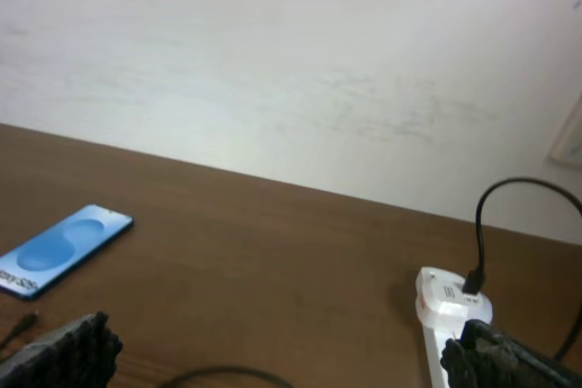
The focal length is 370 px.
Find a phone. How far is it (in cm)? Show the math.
Position in the image: (34, 265)
Endpoints: (0, 287), (123, 214)
Apparent size = √((123 - 0)² + (287 - 214)²) = 143 px
Physical size ≈ 15.5 cm
Depth = focal length × physical size / apparent size = 370 × 15.5 / 143 = 40.1 cm
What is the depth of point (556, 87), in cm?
51.0
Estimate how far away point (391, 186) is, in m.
0.62
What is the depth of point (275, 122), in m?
0.60
